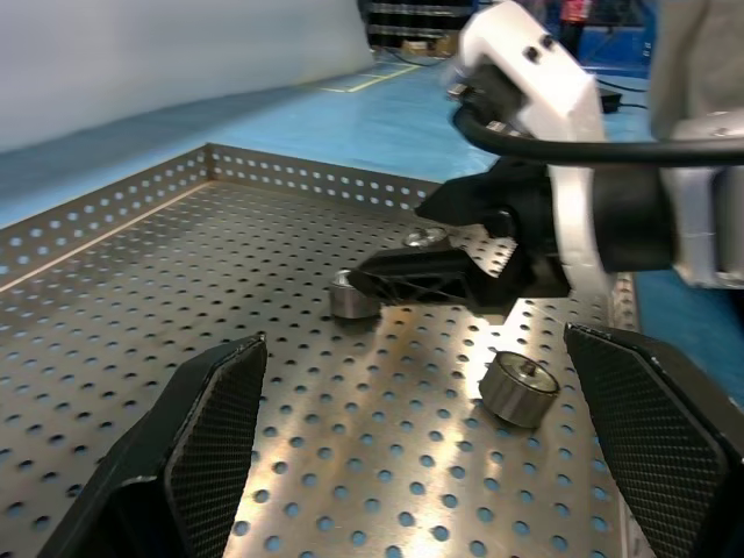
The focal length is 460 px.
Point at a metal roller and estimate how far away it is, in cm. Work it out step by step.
Location: (517, 388)
Endpoints: (487, 371), (547, 408)
Apparent size = √((547 − 487)² + (408 − 371)²) = 70 px
Real size ≈ 3.5 cm
Distance from the camera = focal length × real size ÷ apparent size = 460 × 3.5 ÷ 70 = 23.0 cm
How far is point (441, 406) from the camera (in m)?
0.252
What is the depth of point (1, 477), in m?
0.210
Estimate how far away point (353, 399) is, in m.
0.254
